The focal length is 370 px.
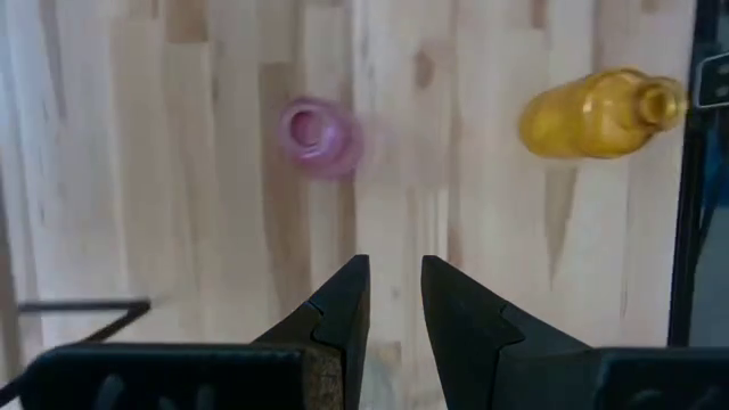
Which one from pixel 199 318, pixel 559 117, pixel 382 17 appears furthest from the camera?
pixel 199 318

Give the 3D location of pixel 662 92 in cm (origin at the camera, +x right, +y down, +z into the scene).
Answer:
(17.9, -7.0, 22.1)

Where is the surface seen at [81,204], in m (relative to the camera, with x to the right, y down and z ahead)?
(-0.273, -0.004, 0.349)

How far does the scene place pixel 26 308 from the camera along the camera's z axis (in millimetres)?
359

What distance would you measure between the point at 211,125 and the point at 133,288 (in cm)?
17.8

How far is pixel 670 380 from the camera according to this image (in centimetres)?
3.7

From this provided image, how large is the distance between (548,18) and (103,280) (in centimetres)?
49.3

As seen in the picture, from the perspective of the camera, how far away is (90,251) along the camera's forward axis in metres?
0.35

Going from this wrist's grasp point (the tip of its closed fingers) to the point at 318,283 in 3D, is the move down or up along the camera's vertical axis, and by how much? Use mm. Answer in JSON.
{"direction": "down", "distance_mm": 54}

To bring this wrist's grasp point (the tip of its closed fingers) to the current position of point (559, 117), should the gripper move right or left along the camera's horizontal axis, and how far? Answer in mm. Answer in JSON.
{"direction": "right", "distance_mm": 141}

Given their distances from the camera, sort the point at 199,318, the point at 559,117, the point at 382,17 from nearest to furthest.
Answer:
the point at 559,117, the point at 382,17, the point at 199,318

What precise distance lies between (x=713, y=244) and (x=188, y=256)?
51.9cm

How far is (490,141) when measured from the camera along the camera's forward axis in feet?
1.15

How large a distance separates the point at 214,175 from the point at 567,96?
0.31 metres

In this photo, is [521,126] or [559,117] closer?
[559,117]

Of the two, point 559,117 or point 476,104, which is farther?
point 476,104

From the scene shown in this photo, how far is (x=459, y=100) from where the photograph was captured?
345mm

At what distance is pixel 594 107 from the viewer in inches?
9.94

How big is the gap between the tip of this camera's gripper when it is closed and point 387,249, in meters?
0.25

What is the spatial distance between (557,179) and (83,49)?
458mm

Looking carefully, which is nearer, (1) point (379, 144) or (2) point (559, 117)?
(2) point (559, 117)

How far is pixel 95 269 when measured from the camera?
1.169 feet

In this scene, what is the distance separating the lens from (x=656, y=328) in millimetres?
374

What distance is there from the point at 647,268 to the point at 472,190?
0.646 ft

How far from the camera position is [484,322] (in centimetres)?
6.7

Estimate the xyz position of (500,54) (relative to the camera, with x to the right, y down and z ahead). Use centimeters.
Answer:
(12.4, -14.3, 34.1)

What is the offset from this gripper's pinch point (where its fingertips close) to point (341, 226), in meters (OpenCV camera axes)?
(-0.035, -0.002, 0.247)
